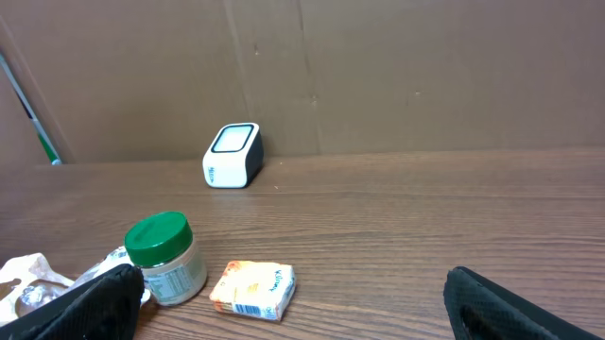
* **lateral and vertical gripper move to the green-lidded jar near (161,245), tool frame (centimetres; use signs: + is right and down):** -13.9, 12.5
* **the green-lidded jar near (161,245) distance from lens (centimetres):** 30.4
